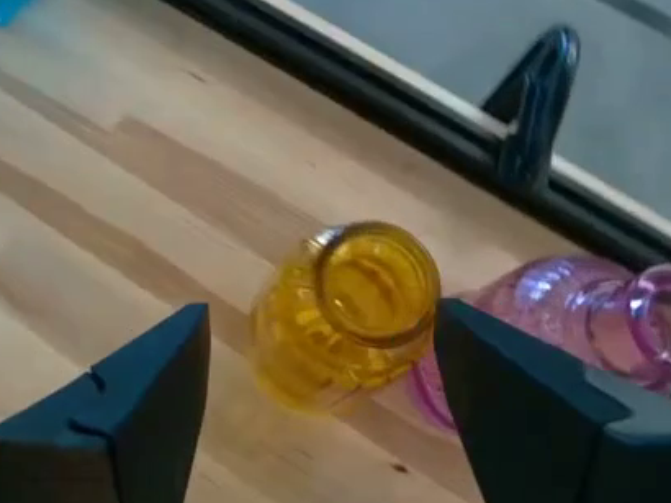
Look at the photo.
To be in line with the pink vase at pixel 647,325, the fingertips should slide 8.9 cm right.
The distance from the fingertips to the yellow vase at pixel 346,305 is 4.5 cm.
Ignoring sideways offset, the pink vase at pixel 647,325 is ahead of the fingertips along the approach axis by 2.8 cm.
